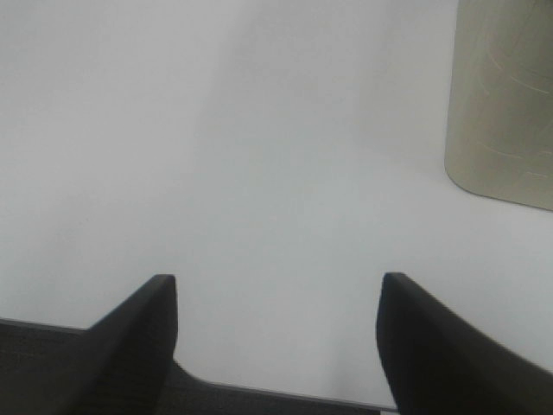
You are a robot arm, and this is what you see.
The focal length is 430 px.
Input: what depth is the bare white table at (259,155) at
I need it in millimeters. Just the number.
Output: 410
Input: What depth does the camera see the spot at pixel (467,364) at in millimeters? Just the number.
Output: 75
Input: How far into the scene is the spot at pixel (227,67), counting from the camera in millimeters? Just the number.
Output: 475
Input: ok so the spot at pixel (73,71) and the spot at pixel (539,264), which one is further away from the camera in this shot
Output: spot at pixel (73,71)
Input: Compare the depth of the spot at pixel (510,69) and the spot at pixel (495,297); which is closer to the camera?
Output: spot at pixel (510,69)
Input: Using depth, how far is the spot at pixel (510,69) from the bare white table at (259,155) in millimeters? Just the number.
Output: 215
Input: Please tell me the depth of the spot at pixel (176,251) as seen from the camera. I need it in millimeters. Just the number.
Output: 355
